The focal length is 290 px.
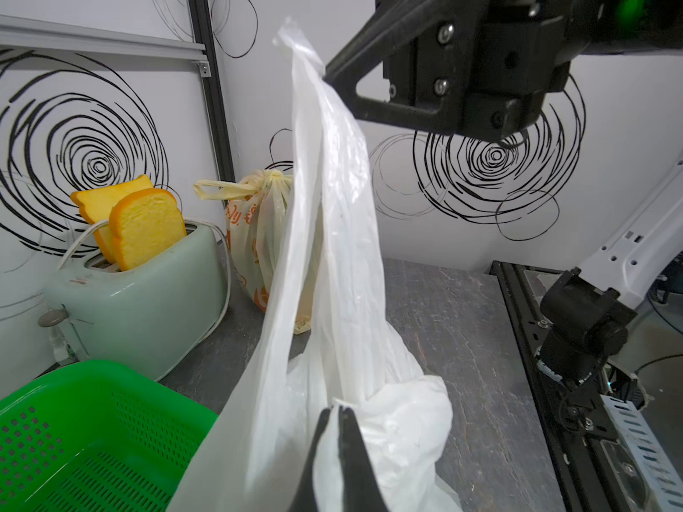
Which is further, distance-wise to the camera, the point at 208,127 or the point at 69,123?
the point at 208,127

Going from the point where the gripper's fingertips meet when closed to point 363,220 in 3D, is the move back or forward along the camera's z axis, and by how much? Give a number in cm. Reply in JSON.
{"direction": "forward", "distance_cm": 2.6}

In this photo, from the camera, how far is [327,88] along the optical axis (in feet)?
0.40

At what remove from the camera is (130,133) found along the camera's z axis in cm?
55.6

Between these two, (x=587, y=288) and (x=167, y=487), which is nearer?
(x=167, y=487)

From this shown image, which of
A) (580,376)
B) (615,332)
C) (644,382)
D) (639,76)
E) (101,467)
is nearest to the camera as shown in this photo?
(101,467)

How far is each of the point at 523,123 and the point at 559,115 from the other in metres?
0.56

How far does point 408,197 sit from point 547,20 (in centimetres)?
58.5

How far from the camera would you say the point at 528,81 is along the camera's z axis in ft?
0.45

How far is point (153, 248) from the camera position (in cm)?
39.6

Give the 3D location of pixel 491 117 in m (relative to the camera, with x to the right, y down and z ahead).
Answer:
(0.078, -0.067, 0.150)

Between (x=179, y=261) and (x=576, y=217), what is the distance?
782mm

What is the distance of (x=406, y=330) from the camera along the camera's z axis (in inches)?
20.40

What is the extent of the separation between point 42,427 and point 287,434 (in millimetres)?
379

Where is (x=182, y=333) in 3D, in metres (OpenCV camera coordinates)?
(-0.241, 0.110, 0.428)

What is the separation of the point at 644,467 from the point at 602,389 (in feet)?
0.35

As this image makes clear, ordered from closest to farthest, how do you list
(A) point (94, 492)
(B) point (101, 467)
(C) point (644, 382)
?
(A) point (94, 492) → (B) point (101, 467) → (C) point (644, 382)

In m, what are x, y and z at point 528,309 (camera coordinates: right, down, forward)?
(0.365, 0.099, 0.564)

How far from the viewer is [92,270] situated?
0.37 metres

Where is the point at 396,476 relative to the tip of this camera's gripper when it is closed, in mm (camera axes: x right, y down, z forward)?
(21, 22, 6)

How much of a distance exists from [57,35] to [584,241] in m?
1.01

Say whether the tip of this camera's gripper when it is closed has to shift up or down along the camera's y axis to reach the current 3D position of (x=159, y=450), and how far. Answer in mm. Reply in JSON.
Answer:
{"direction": "down", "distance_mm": 154}

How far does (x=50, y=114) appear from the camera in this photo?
431 millimetres

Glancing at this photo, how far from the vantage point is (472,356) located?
47.3 cm

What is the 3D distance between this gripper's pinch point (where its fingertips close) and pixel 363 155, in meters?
0.10

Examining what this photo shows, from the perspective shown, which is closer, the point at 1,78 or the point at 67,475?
the point at 67,475

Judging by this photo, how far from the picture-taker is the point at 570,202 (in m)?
0.62
